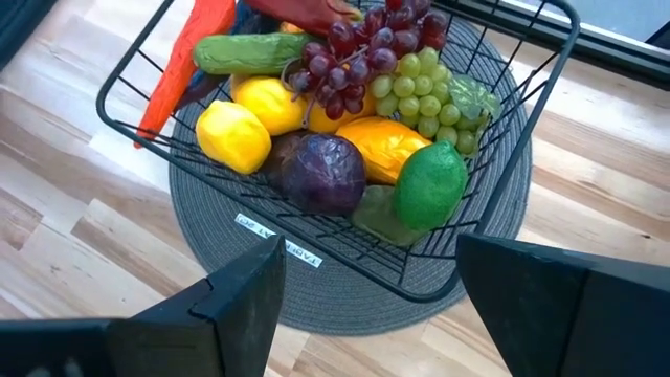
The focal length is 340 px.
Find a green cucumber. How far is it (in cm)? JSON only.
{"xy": [245, 53], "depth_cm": 27.2}
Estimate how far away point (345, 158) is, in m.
0.25
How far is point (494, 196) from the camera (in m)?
0.20
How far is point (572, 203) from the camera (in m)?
0.32
